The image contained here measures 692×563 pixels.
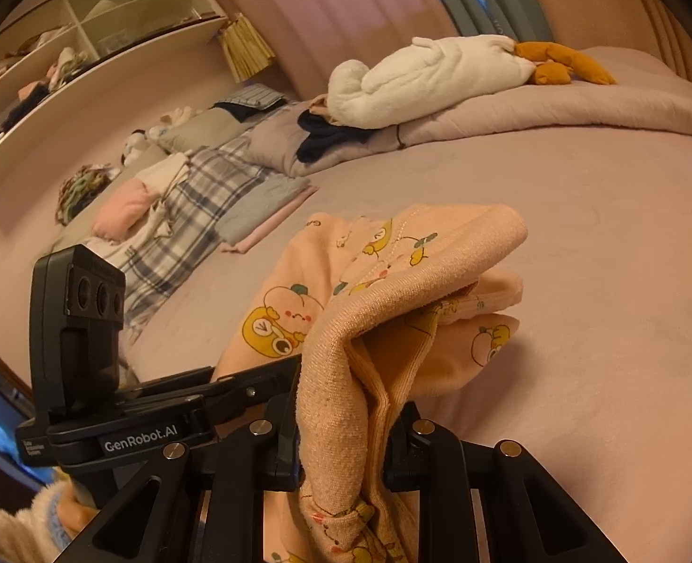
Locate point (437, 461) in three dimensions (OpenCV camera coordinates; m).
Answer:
(0.024, 0.045, 0.061)

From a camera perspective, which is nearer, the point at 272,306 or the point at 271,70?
the point at 272,306

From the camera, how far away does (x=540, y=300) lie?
200 mm

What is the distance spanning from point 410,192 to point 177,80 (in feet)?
5.26

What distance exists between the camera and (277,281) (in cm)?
17.4

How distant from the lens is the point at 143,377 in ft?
1.47

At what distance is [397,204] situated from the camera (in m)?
0.44

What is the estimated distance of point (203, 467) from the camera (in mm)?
60

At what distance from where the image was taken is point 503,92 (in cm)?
46.0

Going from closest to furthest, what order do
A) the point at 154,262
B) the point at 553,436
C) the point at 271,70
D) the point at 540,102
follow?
1. the point at 553,436
2. the point at 540,102
3. the point at 154,262
4. the point at 271,70

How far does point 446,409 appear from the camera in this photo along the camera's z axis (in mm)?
177

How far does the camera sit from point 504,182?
349mm

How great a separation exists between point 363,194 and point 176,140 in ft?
3.48

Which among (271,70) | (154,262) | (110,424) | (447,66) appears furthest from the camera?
(271,70)

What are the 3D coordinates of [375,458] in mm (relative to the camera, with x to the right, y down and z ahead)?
(8, 47, 67)

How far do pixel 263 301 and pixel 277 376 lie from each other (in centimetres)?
5.4

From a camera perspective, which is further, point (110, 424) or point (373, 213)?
point (373, 213)

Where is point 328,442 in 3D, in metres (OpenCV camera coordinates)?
(-0.004, 0.037, 0.060)

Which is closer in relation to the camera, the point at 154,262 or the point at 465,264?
the point at 465,264

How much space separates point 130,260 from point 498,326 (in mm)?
886

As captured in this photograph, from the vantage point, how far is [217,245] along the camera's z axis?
0.80 meters

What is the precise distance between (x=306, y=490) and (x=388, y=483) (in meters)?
0.02

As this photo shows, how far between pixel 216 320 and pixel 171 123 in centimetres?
126.9
